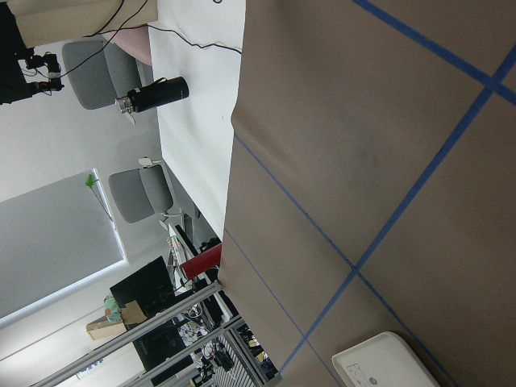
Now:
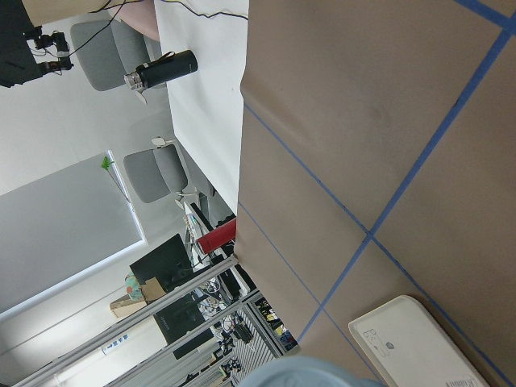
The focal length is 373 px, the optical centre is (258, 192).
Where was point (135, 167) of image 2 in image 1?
[120, 186]
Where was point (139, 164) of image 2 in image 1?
[125, 183]
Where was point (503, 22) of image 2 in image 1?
[484, 79]
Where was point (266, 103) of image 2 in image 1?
[256, 135]
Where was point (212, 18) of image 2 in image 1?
[205, 48]
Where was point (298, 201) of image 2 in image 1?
[285, 232]
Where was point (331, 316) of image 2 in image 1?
[315, 348]
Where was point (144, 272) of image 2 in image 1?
[124, 296]
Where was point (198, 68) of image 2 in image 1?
[189, 95]
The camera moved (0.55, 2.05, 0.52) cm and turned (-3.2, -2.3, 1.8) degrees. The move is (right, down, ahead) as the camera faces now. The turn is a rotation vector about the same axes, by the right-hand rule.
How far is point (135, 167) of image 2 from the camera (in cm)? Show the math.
Same point in image 1: (120, 186)
Lens distortion: small
With the camera's turn undone = (120, 186) rotated by (3.2, 2.3, -1.8) degrees = (136, 169)
Parallax in y = 169 - 167 = 2 px, too small to triangulate
Estimated depth ≈ 298.9 cm
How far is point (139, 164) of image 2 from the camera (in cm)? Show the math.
Same point in image 1: (125, 183)
Lens distortion: small
With the camera's turn undone = (125, 183) rotated by (3.2, 2.3, -1.8) degrees = (141, 166)
Parallax in x = 141 - 139 = 2 px, too small to triangulate
Estimated depth ≈ 300.1 cm
